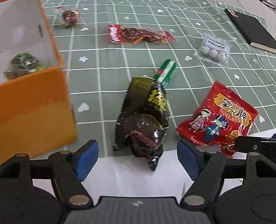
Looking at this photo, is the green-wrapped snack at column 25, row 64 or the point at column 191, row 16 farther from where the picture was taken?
the point at column 191, row 16
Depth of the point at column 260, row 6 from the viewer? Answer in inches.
28.4 in
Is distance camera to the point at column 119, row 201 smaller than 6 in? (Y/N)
Y
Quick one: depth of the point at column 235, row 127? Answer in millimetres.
233 mm
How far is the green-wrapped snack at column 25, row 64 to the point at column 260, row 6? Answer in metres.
1.012 m
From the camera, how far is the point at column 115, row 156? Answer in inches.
8.7 in
